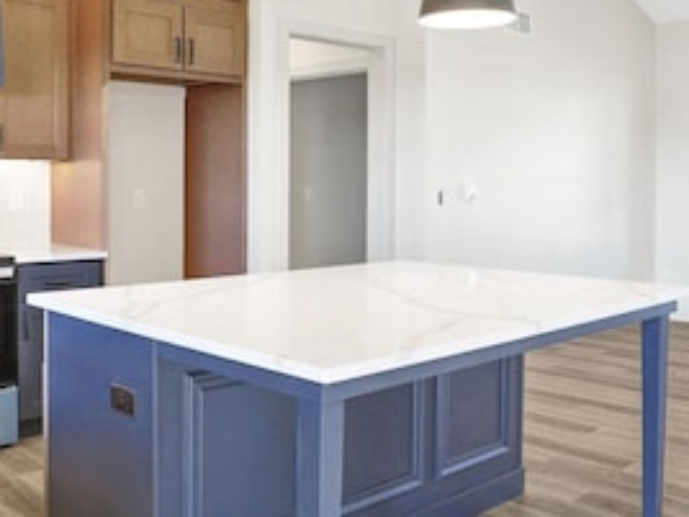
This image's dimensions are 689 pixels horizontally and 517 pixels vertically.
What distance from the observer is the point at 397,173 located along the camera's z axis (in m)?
5.65

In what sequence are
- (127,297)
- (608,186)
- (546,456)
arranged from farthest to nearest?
(608,186), (546,456), (127,297)

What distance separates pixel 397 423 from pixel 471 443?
486mm

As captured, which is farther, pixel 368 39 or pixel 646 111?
pixel 646 111

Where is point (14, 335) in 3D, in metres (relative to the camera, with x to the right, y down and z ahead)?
(-1.49, 0.35, 3.72)

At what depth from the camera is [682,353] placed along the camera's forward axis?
21.7ft

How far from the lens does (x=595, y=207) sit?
24.0 ft

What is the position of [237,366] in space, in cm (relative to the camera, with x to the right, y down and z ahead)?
(-24, 24, 190)

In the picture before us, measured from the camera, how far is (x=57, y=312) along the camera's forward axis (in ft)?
7.82

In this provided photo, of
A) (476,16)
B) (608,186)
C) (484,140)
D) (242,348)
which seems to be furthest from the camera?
(608,186)

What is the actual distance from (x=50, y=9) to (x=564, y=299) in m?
2.84

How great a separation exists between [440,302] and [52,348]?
3.78 feet

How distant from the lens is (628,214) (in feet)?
25.3

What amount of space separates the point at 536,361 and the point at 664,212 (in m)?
2.63

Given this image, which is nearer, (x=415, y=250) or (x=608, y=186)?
(x=415, y=250)

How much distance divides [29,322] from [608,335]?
4823mm

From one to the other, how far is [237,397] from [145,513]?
381mm

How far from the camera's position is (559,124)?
688 centimetres

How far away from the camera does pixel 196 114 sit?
197 inches

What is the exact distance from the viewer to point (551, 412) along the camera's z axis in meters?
4.82

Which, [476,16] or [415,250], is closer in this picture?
[476,16]

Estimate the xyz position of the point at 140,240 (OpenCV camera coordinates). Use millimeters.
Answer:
(-1180, -102, 4822)

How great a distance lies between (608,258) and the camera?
7490mm
